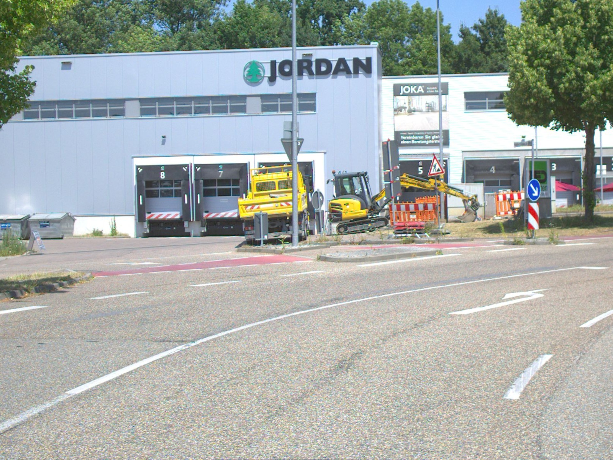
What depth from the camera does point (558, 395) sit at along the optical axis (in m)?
10.3

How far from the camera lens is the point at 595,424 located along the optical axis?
894 centimetres

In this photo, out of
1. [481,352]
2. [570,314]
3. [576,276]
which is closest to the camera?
[481,352]

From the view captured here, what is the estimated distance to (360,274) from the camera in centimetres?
2510

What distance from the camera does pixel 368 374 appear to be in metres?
11.4

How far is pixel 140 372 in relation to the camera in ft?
38.8

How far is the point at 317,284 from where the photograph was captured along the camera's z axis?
74.4ft

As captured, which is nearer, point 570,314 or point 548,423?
point 548,423

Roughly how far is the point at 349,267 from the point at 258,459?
1908 cm

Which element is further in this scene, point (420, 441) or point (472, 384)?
point (472, 384)

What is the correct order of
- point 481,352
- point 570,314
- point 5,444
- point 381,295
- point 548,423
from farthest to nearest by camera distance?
point 381,295 → point 570,314 → point 481,352 → point 548,423 → point 5,444

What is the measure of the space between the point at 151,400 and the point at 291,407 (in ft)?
3.79

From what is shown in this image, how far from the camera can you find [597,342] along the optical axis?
1393 cm

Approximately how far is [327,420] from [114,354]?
4460 mm

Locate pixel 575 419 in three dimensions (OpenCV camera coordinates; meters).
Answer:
(1.86, 1.30, 9.09)

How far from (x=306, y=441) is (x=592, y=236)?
1231 inches

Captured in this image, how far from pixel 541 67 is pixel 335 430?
36.3 m

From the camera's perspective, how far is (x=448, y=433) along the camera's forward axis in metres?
8.54

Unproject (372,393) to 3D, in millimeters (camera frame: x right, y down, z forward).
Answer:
(522, 1269, 10301)

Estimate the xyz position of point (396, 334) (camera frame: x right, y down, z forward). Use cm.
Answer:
(101, 117, 1475)

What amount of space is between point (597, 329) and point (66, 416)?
26.2 ft

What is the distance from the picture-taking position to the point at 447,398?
10.1m

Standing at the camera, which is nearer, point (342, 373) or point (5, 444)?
point (5, 444)
